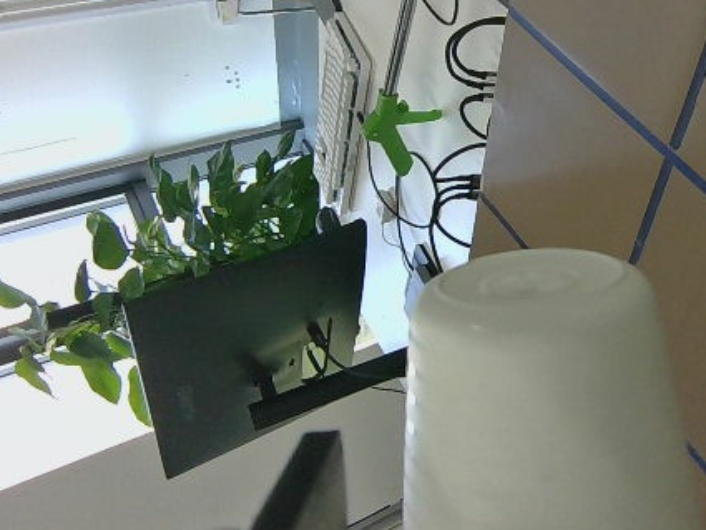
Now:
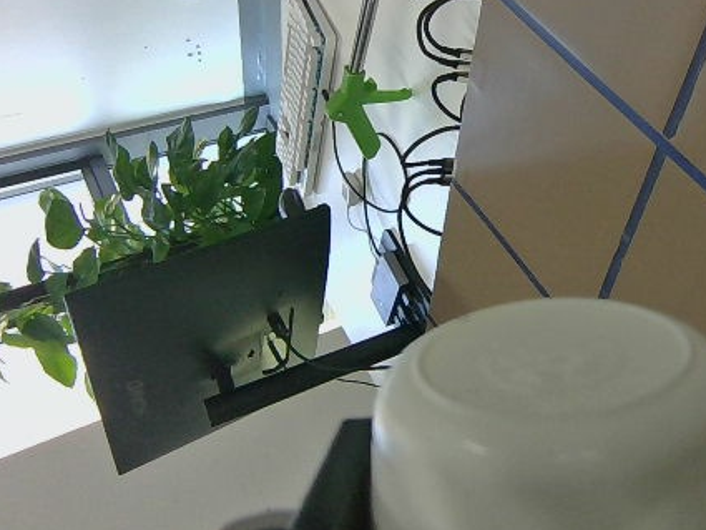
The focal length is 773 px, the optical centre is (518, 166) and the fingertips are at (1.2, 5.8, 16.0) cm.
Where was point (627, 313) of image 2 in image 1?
[588, 256]
